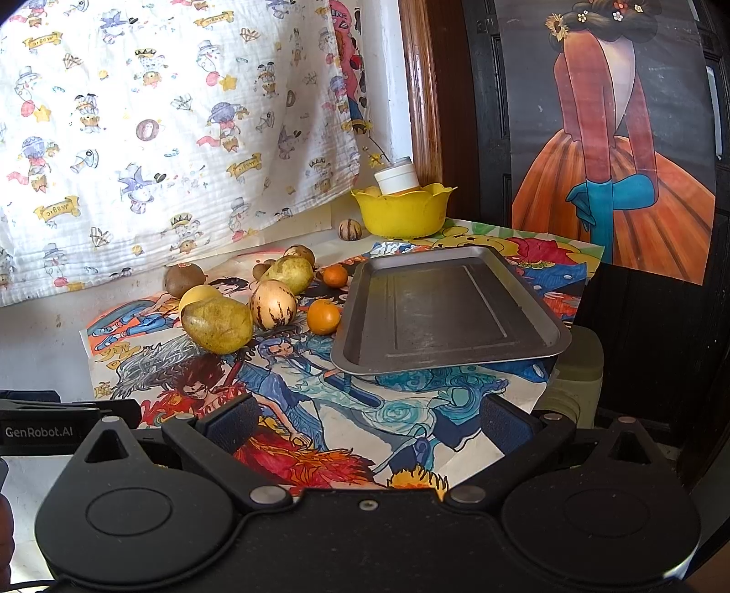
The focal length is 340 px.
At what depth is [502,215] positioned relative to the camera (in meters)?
0.901

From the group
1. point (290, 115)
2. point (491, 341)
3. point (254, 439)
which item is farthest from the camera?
point (290, 115)

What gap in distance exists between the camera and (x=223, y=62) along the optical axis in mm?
395

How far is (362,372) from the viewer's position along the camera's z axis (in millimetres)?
251

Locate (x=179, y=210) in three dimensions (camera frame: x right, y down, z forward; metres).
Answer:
(-0.272, -0.150, 0.425)

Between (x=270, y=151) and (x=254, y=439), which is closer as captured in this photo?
(x=254, y=439)

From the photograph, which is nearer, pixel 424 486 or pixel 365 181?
pixel 424 486

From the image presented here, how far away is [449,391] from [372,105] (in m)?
0.744

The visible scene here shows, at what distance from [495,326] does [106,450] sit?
31.1cm

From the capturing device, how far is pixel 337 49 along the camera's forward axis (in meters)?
0.577

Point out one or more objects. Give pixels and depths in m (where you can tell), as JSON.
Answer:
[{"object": "striped pepino melon", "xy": [273, 304], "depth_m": 0.337}, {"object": "lemon", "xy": [199, 294]}, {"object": "empty metal tray", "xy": [447, 310], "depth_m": 0.356}, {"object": "yellow bowl", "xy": [402, 212], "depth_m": 0.619}]

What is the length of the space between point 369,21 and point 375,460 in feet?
3.056

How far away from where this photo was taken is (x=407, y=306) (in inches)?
14.91

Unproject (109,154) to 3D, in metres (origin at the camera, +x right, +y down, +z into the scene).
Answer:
(-0.353, -0.218, 0.327)

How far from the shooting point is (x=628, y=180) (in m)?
0.621

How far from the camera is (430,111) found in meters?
0.685

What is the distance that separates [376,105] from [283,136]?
30.6cm

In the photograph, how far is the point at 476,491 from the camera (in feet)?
0.184
